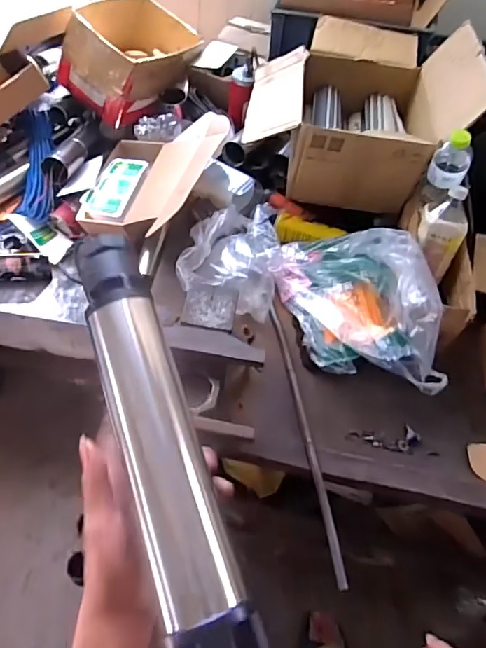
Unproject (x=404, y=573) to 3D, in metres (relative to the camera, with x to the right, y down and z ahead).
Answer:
(0.464, 0.706, 1.576)

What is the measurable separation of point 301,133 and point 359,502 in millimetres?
1038

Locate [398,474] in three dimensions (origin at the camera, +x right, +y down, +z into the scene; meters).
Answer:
(0.259, 0.244, 0.888)

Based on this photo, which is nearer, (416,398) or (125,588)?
(125,588)

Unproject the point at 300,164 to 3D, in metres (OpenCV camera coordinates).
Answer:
(0.120, -0.337, 0.985)

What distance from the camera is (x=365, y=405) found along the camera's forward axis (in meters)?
0.979

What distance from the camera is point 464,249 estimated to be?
942 mm

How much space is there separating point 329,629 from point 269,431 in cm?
81.8

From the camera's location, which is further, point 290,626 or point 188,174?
point 290,626

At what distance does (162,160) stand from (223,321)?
505 mm

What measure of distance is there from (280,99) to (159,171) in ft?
1.066

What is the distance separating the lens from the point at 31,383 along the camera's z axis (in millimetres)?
1560

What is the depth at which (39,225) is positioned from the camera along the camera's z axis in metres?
1.183

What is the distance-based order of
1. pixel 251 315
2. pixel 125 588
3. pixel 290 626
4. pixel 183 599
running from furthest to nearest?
1. pixel 290 626
2. pixel 251 315
3. pixel 125 588
4. pixel 183 599

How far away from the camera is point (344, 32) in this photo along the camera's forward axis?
3.513 feet

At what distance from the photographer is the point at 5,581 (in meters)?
1.432

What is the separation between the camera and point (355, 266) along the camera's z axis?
98.5 cm

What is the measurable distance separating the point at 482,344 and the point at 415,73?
61.9cm

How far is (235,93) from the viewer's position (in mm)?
1181

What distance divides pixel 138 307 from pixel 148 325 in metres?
0.019

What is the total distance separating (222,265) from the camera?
39.43 inches

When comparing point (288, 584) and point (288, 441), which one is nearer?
point (288, 441)

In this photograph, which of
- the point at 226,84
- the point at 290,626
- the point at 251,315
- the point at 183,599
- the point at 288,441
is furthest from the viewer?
the point at 290,626
